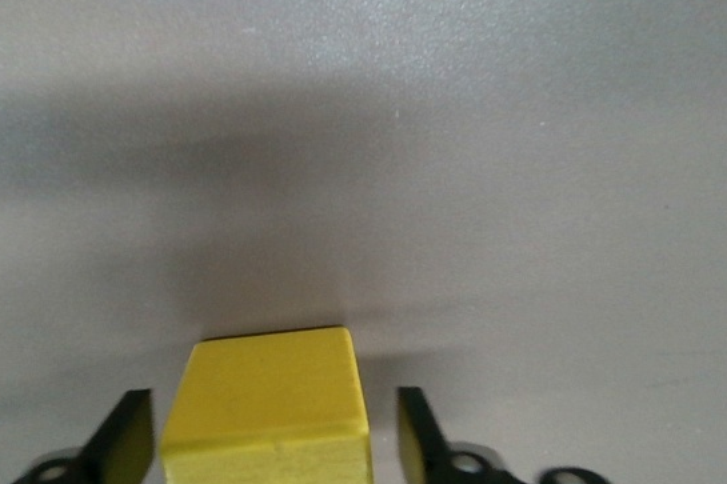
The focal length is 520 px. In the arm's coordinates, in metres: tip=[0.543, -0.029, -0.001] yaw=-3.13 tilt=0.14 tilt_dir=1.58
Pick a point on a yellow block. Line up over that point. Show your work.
Yellow block: at (274, 396)
Going straight down, the gripper lands at: (274, 405)
Error right in the picture ≈ 0.002 m
Error up in the picture ≈ 0.022 m
Picture right, in the arm's axes = (cos(yaw), sin(yaw)) = (cos(-3.13), sin(-3.13)) = (-1.000, -0.012)
Picture up, in the arm's axes = (-sin(yaw), cos(yaw)) = (0.012, -1.000)
Move = error right × picture right + error up × picture up = 0.002 × (-1.000, -0.012) + 0.022 × (0.012, -1.000) = (-0.002, -0.022) m
New position = tip + move = (0.543, -0.029) + (-0.002, -0.022) = (0.541, -0.051) m
Length of the move = √((-0.002)² + (-0.022)²) = 0.022 m
Lined up before the move (within 0.02 m)? 0.022 ≥ 0.02, so no
